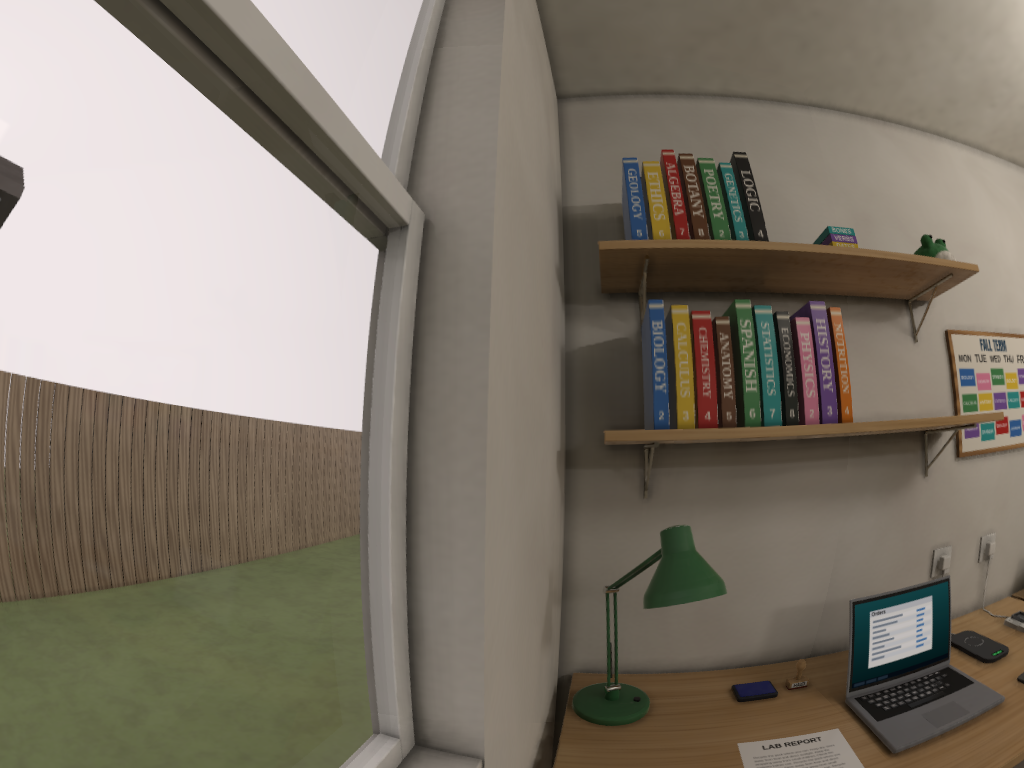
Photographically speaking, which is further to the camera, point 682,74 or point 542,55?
point 682,74

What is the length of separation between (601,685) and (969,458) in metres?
1.246

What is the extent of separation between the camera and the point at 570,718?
699mm

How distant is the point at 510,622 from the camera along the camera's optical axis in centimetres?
42.2

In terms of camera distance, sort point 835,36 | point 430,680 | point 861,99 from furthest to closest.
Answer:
point 861,99, point 835,36, point 430,680

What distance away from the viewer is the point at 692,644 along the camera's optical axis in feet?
2.869

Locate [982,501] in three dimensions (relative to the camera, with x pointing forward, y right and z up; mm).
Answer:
(707, 1430, -357)

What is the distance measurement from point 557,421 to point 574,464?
0.198 m

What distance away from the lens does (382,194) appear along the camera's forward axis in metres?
0.314

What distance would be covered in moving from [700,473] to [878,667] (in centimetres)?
66.1

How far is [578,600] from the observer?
957mm

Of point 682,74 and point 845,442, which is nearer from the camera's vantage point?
point 845,442

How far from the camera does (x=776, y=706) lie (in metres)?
0.611

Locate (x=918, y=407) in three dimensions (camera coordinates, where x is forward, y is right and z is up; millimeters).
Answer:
(822, 1131, -65)

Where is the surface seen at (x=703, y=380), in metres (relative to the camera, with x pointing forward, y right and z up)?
(0.761, 0.362, 0.007)

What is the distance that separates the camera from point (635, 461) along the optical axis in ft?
3.236

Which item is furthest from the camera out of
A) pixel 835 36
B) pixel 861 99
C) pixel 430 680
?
pixel 861 99

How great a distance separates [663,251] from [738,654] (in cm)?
99.4

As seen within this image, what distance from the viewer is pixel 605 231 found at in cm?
109.4

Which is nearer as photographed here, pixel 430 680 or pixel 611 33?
pixel 430 680

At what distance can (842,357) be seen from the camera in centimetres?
70.1

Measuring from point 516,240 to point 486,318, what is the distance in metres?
0.165

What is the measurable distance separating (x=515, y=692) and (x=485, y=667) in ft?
0.587
